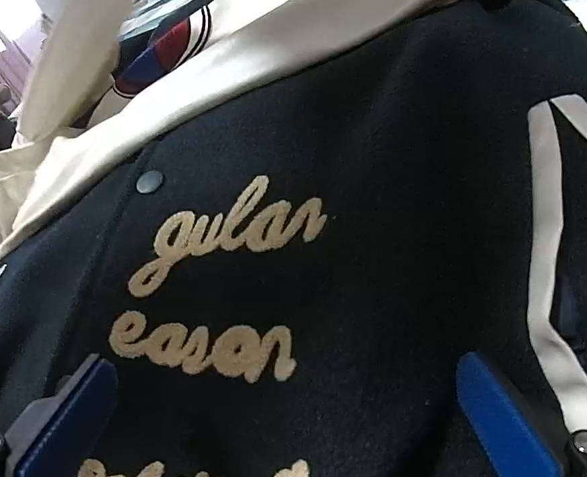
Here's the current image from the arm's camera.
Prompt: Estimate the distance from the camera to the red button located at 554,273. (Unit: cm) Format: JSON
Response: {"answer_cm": null}

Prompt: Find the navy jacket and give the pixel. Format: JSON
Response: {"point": [353, 169]}

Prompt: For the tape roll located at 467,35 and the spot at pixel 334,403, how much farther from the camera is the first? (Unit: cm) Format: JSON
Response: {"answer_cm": null}

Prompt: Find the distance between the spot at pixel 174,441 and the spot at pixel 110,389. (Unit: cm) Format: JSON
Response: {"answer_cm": 3.0}

